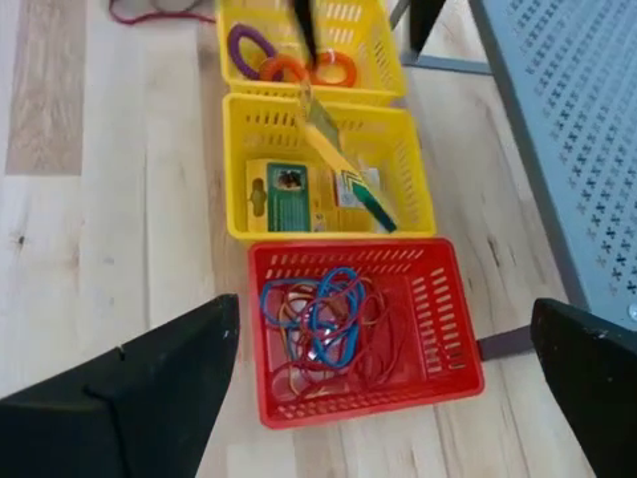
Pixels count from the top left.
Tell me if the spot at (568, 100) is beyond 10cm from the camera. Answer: yes
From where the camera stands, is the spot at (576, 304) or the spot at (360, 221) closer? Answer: the spot at (576, 304)
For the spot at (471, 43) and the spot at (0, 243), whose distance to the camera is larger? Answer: the spot at (471, 43)
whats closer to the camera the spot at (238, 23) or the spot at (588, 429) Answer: the spot at (588, 429)
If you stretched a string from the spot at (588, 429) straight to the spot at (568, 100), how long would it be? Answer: 24.8cm
